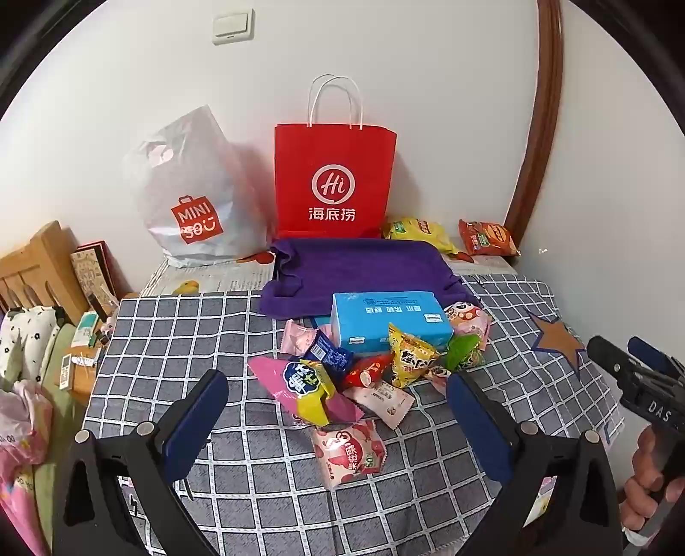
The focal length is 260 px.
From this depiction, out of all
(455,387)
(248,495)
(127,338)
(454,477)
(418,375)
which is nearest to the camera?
(455,387)

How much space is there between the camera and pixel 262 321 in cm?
39.2

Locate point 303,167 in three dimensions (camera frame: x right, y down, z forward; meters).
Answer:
(-0.064, -0.245, 0.452)

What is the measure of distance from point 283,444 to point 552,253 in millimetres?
775

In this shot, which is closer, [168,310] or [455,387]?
[455,387]

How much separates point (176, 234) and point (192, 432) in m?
0.496

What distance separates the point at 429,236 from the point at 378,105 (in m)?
0.332

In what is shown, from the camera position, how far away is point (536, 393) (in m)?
0.291

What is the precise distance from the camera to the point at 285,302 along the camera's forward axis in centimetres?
38.0

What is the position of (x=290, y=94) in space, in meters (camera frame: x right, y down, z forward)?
(-0.099, -0.421, 0.421)

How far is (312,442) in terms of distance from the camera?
244mm

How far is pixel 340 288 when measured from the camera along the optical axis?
0.466 m

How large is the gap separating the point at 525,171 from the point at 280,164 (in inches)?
26.77

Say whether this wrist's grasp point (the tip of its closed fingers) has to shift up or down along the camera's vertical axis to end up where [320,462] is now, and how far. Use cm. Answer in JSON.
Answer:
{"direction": "down", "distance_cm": 13.2}

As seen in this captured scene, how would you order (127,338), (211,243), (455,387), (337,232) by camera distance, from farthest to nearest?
(337,232)
(211,243)
(127,338)
(455,387)

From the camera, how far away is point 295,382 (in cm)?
24.7

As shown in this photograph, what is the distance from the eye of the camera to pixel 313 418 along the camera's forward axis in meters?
0.240

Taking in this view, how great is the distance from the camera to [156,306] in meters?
0.375

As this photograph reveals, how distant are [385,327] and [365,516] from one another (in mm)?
223

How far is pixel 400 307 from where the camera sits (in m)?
0.349

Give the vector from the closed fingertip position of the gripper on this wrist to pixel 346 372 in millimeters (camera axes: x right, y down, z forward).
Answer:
(11, 56, 177)

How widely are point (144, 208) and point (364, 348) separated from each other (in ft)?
1.609

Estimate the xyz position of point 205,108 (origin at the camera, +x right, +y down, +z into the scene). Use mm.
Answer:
(-226, -323, 322)

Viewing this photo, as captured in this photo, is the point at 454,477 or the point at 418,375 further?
the point at 418,375

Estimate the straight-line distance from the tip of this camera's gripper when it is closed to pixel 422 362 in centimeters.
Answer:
18.4

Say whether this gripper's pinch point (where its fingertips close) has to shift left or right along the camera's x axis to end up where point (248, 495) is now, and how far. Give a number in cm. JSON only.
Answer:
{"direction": "left", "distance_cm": 9.0}

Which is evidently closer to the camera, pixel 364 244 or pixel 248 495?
pixel 248 495
